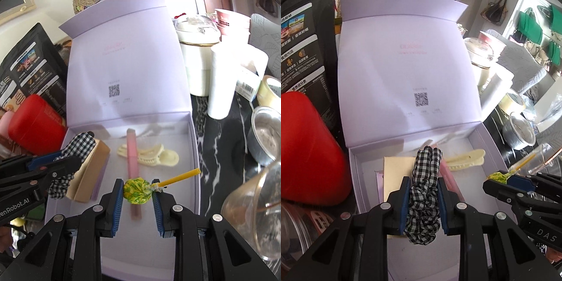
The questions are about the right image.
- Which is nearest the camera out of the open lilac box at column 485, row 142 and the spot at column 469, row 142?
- The open lilac box at column 485, row 142.
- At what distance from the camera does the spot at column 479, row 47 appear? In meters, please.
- 0.200 meters.
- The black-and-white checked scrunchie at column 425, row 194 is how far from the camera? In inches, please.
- 4.0 inches.
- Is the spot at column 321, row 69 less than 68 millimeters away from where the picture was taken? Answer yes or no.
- No.
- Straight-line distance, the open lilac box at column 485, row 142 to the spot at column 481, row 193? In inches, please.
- 3.6 inches.
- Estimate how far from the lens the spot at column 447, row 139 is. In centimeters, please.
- 23.5 centimeters.
